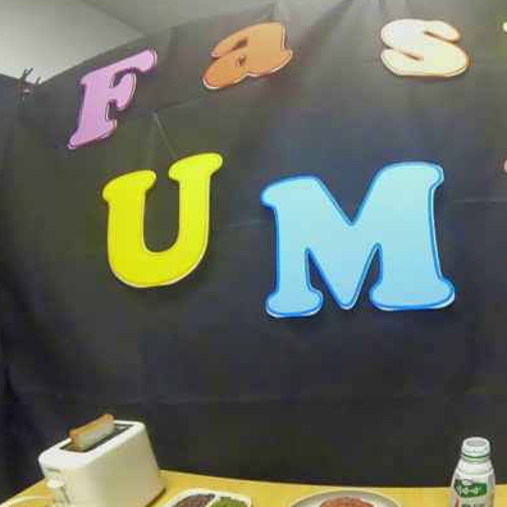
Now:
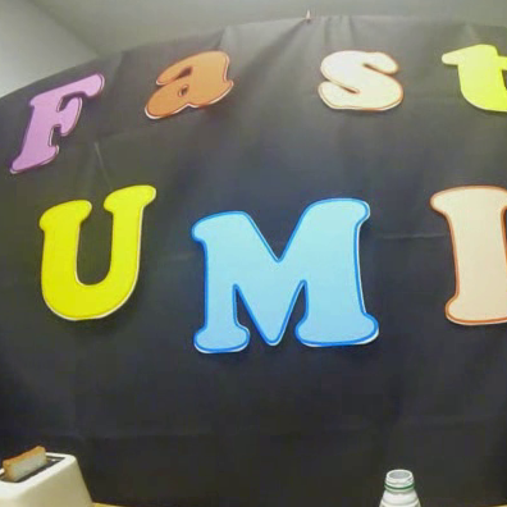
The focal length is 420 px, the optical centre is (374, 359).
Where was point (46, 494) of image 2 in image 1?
[113, 463]
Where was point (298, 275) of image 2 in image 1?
[372, 239]
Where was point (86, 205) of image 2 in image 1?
[150, 175]
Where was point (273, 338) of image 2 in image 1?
[347, 302]
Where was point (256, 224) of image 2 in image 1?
[327, 188]
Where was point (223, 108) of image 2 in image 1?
[284, 76]
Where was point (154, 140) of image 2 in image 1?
[215, 109]
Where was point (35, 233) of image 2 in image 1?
[98, 204]
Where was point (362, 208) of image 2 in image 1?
[436, 172]
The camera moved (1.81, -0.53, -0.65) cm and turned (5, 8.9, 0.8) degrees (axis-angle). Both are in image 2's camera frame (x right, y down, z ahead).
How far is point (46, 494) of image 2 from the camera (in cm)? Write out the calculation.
In image 1: (113, 463)
Lens distortion: too large to triangulate
Depth by eye ≈ 48.9 cm
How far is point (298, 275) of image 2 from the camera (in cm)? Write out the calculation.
In image 1: (372, 239)
Lens distortion: too large to triangulate
Depth by eye ≈ 72.1 cm
